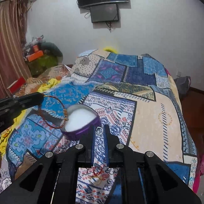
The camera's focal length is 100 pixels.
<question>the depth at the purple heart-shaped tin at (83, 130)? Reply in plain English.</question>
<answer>Approximately 208 millimeters.</answer>
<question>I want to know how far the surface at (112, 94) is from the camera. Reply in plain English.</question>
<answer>Close to 354 millimeters.</answer>
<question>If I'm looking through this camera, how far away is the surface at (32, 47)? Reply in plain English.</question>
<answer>The depth is 1118 millimeters.</answer>
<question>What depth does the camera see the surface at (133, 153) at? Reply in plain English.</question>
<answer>About 64 millimeters from the camera.</answer>
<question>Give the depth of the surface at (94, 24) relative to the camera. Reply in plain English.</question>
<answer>I'd estimate 1119 millimeters.</answer>
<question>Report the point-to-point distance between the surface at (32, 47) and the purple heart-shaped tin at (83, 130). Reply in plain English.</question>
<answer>~1754 millimeters</answer>
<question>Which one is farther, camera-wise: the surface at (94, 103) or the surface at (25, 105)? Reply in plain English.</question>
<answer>I think the surface at (94, 103).</answer>
